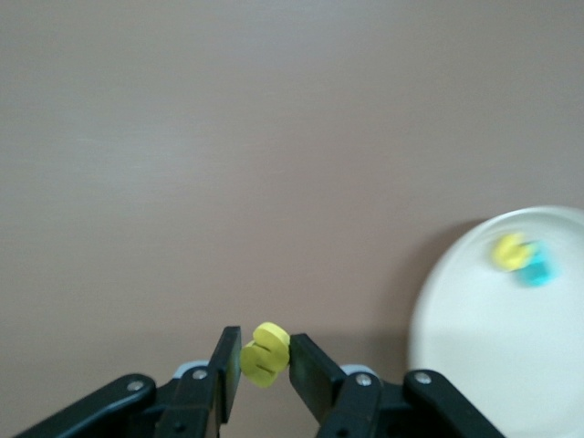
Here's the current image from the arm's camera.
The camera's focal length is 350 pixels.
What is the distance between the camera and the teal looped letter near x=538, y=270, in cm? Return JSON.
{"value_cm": 26.2}
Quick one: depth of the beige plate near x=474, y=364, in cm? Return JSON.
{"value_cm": 25.4}
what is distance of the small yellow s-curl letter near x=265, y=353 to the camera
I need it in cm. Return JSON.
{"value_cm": 14.2}
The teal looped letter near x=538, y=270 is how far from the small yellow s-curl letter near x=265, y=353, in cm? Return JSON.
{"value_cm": 22.9}
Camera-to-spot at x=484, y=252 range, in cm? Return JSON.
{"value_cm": 26.0}
